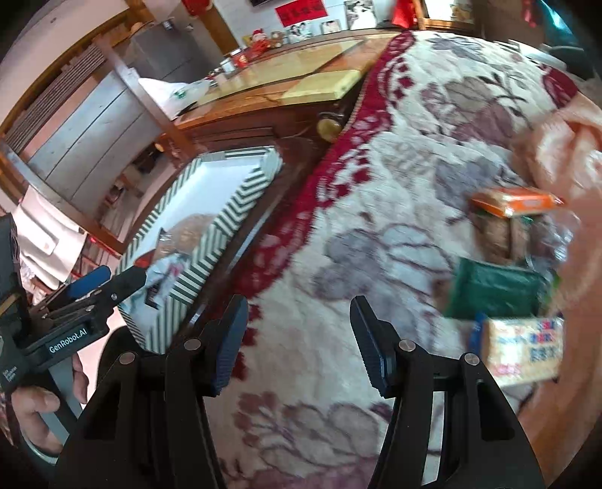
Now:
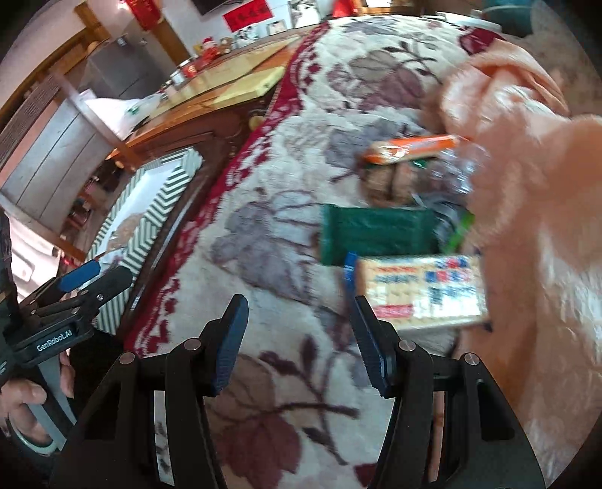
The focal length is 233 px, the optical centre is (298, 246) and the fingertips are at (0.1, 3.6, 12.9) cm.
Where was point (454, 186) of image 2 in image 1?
[557, 253]
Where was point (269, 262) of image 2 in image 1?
[391, 309]
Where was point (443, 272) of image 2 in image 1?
[541, 334]
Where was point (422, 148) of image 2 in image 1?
[530, 205]
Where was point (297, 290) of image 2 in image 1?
[421, 342]
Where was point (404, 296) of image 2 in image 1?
[514, 356]
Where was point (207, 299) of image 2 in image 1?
[303, 337]
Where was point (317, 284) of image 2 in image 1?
[442, 338]
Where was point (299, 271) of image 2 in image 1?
[425, 324]
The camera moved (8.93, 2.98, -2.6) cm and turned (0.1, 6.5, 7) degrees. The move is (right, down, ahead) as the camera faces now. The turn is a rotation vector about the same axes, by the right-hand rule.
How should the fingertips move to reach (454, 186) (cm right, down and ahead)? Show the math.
Same point in image 1: (557, 253)
Lens distortion: too large to triangulate
Depth by eye ≈ 15.7 cm
Right of the camera ≈ 13.0 cm
Down from the camera ≈ -5.0 cm
From the fingertips = (right, down, depth) - fingertips = (13.0, -5.0, 15.7) - (0.1, 3.6, 12.9) = (12.9, -8.6, 2.8) cm
If I closed now, would that point be between the fingertips? no
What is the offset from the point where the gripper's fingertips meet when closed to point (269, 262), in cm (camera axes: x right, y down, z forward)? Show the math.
Same point in image 1: (391, 309)
Lens distortion: too large to triangulate
Depth by eye ≈ 20.8 cm
Right of the camera = (x - centre x) * depth / focal length = (269 - 298) * 20.8 / 233 = -2.6 cm
Down from the camera = (y - centre y) * depth / focal length = (262 - 246) * 20.8 / 233 = 1.4 cm
From the fingertips = (right, down, depth) - fingertips = (-2.6, 1.4, 20.8) - (0.1, 3.6, 12.9) = (-2.7, -2.2, 7.9) cm
If I closed now, would that point be between the fingertips? no
